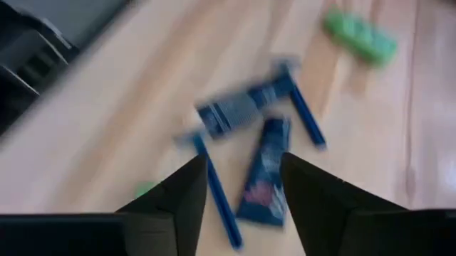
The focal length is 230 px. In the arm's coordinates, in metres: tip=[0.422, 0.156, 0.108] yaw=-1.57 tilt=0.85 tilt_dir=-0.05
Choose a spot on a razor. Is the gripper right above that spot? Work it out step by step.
Razor: at (217, 203)
Going straight down, the gripper lands at: (232, 206)
Offset right in the image ~ -0.013 m
Offset up in the image ~ 0.002 m
Image right, in the arm's axes = (cos(yaw), sin(yaw)) = (cos(-1.57), sin(-1.57)) = (0.001, -1.000)
Image up, in the arm's axes = (-sin(yaw), cos(yaw)) = (1.000, 0.001)
Move = offset right * image right + offset up * image up = -0.013 * (0.001, -1.000) + 0.002 * (1.000, 0.001) = (0.002, 0.013) m
Target = tip + move = (0.422, 0.156) + (0.002, 0.013) = (0.424, 0.169) m
Distance to move = sqrt(0.002**2 + 0.013**2) = 0.013 m
Lined up (within 0.02 m)? 0.013 < 0.02, so yes
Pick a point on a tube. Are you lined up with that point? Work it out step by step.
Tube: at (261, 178)
Going straight down, the gripper lands at: (232, 206)
Offset right in the image ~ 0.027 m
Offset up in the image ~ 0.023 m
Image right, in the arm's axes = (cos(yaw), sin(yaw)) = (cos(-1.57), sin(-1.57)) = (0.001, -1.000)
Image up, in the arm's axes = (-sin(yaw), cos(yaw)) = (1.000, 0.001)
Move = offset right * image right + offset up * image up = 0.027 * (0.001, -1.000) + 0.023 * (1.000, 0.001) = (0.023, -0.027) m
Target = tip + move = (0.422, 0.156) + (0.023, -0.027) = (0.445, 0.129) m
Distance to move = sqrt(0.023**2 + (-0.027)**2) = 0.035 m
Lined up (within 0.02 m)? 0.035 >= 0.02, so no
